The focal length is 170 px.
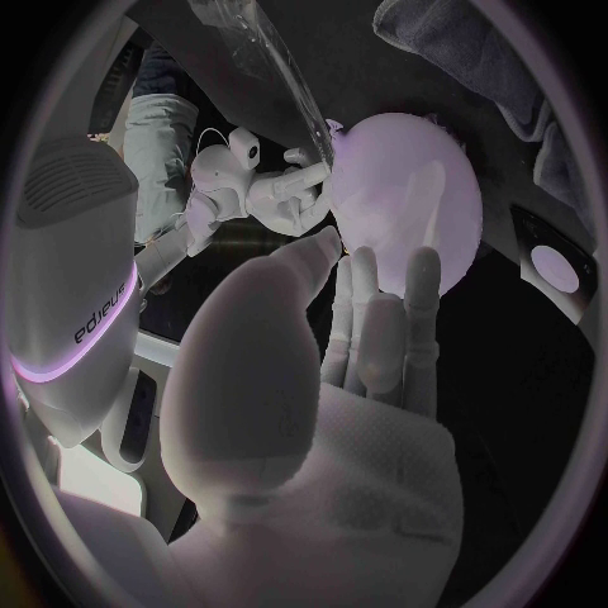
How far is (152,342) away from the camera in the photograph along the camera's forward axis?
4.260 ft

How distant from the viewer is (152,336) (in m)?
1.30

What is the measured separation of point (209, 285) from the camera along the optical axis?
1223 mm

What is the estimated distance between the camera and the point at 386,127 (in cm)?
9.7

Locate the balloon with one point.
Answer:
[412, 189]

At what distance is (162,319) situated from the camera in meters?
1.27

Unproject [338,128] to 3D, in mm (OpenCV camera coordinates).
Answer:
(29, -120, 116)

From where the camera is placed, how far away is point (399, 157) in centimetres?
9.7

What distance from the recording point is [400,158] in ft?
0.32

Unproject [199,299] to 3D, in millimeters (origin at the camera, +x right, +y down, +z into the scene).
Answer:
(-866, -36, 1254)

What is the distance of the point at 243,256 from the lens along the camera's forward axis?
46.56 inches
